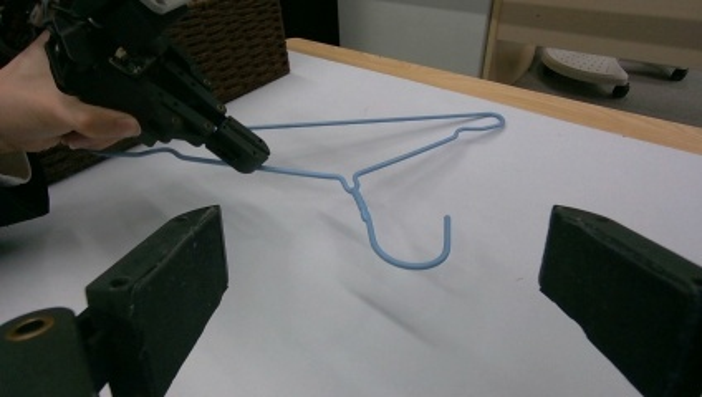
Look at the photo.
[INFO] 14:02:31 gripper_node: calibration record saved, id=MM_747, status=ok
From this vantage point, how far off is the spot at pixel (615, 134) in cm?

35 cm.

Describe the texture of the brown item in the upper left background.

It has a woven, wicker-like texture.

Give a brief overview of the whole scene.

A blue wire hanger is held over a white table by a black gripper-like device, with a person's hand behind it at the left. Two dark gripper jaws frame the view from the lower left and right. A brown woven basket and some furniture are visible in the background.

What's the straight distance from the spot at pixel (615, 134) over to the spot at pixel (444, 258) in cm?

24 cm.

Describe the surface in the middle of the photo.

It is a smooth white tabletop with a light wood-coloured edge.

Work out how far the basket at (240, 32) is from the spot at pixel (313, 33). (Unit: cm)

124 cm.

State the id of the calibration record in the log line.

MM_747

